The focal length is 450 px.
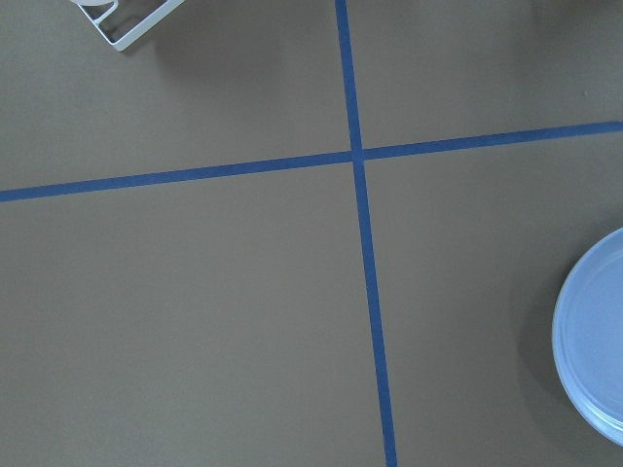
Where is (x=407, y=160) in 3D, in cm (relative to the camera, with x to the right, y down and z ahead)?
(8.4, -6.7, 40.1)

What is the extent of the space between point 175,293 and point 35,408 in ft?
0.537

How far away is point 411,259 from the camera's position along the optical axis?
1.311 feet

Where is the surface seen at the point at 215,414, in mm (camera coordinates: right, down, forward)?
(-85, 158, 401)

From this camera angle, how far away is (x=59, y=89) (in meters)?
0.408

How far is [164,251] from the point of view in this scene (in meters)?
0.404

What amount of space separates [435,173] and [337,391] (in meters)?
0.211

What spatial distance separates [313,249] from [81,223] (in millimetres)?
210

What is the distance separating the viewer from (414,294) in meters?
0.399

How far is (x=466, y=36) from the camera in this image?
0.401 metres

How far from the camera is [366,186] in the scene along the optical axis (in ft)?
1.316

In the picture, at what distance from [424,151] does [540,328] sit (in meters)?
0.186

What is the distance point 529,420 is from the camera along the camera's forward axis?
397mm

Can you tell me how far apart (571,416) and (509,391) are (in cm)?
6.1

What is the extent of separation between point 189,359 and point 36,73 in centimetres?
29.4

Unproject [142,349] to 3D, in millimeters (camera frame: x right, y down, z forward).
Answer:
(-151, 101, 403)

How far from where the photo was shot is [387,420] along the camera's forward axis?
398 mm

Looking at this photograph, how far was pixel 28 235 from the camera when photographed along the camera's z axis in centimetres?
40.7
